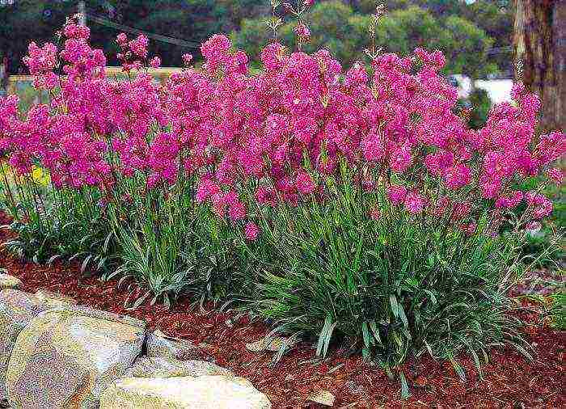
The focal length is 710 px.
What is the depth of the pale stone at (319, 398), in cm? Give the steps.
Edges: (308, 397), (334, 402)
Real size ≈ 11.7 cm
Size in the image = sqrt((334 - 308)^2 + (402 - 397)^2) = 26 px
Distance from the camera = focal length * real size / size in the image = 710 * 11.7 / 26 = 319.5 cm
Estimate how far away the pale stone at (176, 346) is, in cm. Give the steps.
Edges: (146, 343), (198, 347)
Real size ≈ 26.6 cm
Size in the image = sqrt((198 - 146)^2 + (347 - 343)^2) = 52 px
Distance from the camera = focal length * real size / size in the image = 710 * 26.6 / 52 = 363.2 cm
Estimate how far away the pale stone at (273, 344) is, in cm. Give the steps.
Edges: (245, 345), (295, 344)
Real size ≈ 24.5 cm
Size in the image = sqrt((295 - 245)^2 + (345 - 344)^2) = 50 px
Distance from the camera = focal length * real size / size in the image = 710 * 24.5 / 50 = 347.9 cm
